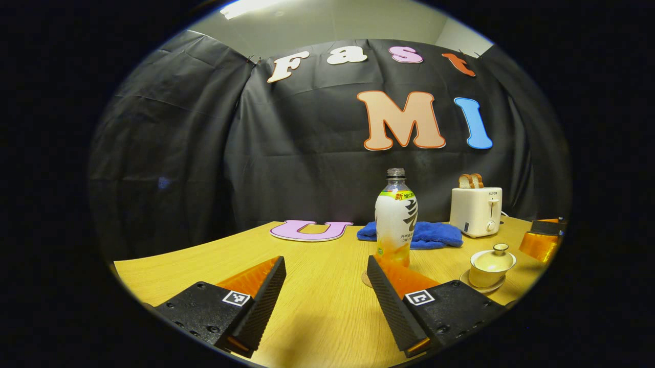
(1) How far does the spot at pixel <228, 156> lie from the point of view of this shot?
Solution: 75.6 cm
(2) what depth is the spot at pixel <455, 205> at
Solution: 49.2 cm
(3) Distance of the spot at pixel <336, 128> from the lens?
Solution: 70.6 cm
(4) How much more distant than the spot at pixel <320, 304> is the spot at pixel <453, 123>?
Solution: 35.2 cm
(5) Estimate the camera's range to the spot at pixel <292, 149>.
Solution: 78.3 cm
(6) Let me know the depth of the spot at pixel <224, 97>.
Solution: 68.2 cm
